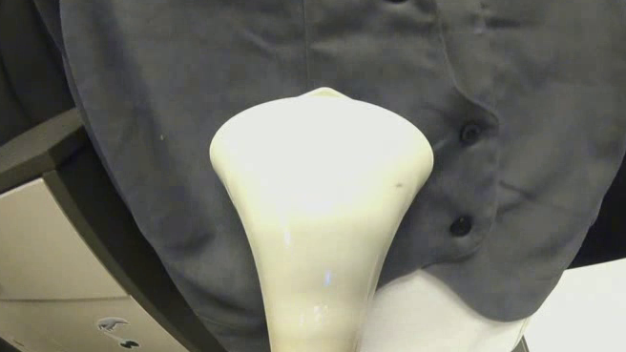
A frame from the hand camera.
depth at the cream-white garment steamer at pixel (319,206) - 124 millimetres
the point at (177,249) depth value - 189 millimetres
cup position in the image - not in view
grey button-up shirt position in the image - (231,72)
